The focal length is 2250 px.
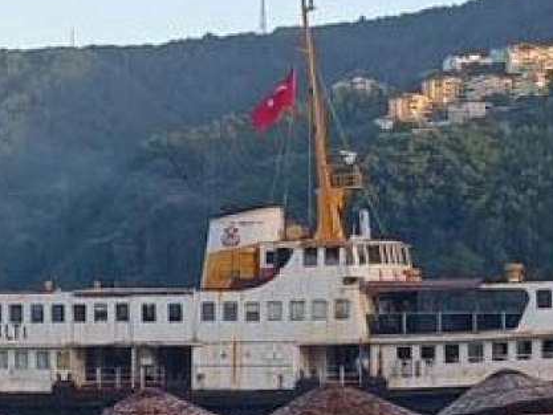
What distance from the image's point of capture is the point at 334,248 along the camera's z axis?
5342 centimetres

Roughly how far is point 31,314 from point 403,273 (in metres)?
9.41

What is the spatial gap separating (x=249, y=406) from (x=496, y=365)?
234 inches

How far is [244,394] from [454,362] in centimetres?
518

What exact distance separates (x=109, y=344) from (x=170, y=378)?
1.75 metres

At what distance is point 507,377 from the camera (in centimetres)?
2229

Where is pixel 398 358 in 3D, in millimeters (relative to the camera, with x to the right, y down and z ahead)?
(2906, 3601, 53464)

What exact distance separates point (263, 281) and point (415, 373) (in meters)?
4.32

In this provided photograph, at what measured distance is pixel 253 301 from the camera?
2113 inches

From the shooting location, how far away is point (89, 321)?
183 ft

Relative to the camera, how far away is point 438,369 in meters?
53.4

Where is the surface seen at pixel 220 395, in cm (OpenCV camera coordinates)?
(-130, 440, 5253)

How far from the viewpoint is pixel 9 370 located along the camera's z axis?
5671cm

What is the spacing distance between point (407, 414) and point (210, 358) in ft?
111

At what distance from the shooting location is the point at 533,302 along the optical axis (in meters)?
53.1

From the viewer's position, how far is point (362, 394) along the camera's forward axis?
67.7 feet

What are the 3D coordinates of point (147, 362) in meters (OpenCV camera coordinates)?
(-3.19, 3.85, 55.82)

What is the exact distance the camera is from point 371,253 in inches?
2153
